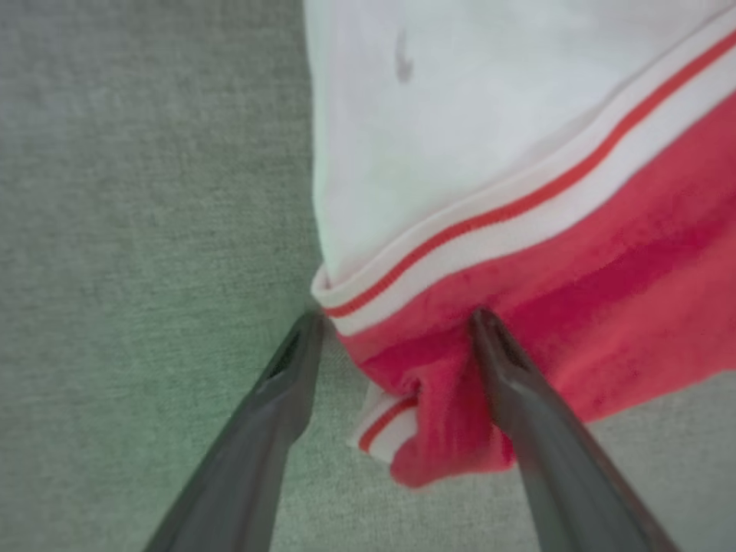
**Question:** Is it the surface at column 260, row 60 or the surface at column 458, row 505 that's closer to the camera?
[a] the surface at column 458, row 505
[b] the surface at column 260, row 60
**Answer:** [b]

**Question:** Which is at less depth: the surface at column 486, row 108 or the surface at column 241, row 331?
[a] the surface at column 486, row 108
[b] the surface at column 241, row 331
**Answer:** [a]

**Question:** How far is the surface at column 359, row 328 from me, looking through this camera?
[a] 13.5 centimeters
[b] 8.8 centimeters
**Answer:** [b]

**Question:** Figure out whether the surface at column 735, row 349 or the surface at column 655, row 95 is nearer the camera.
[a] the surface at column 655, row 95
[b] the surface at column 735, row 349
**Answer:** [a]

